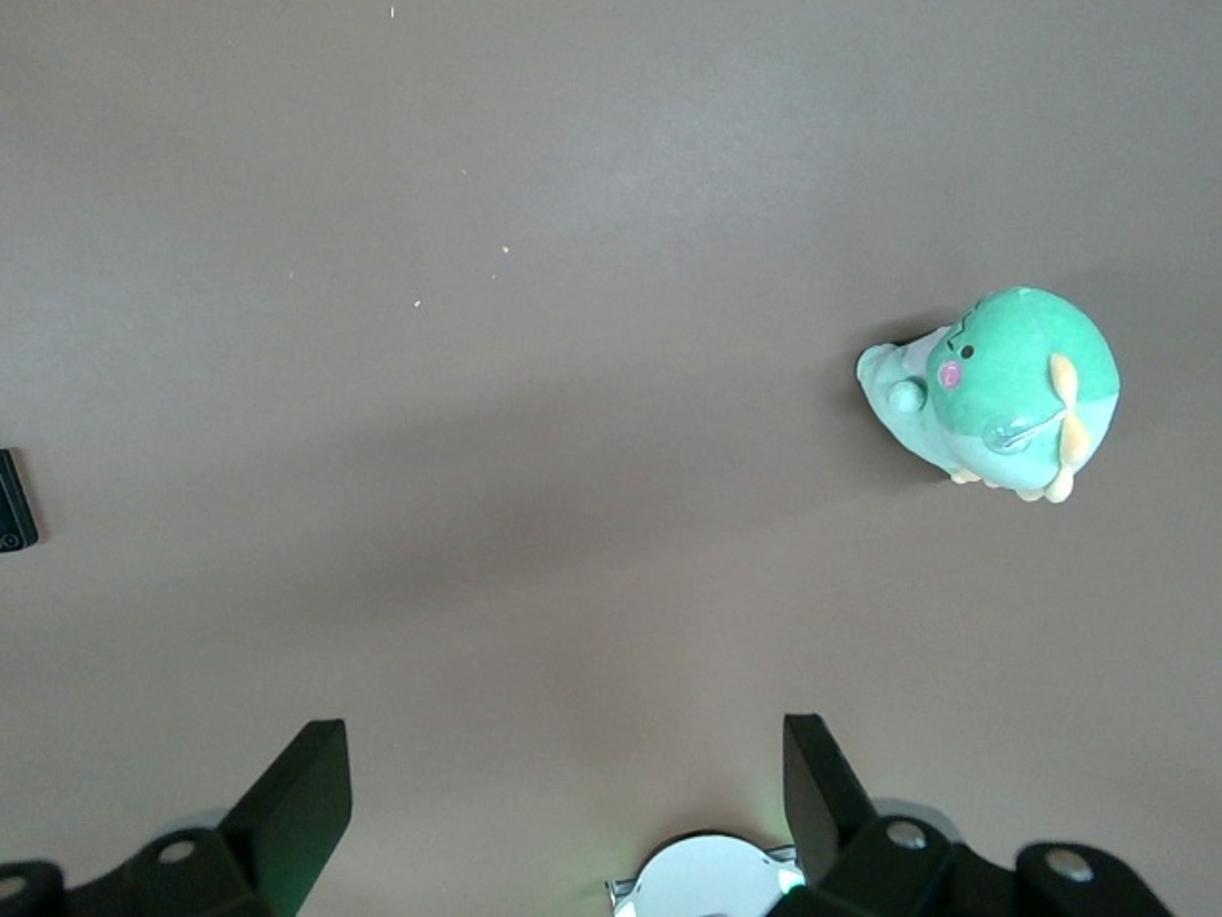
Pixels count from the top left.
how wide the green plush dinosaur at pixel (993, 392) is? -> roughly 15.3 cm
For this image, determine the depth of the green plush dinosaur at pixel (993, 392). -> roughly 42.8 cm
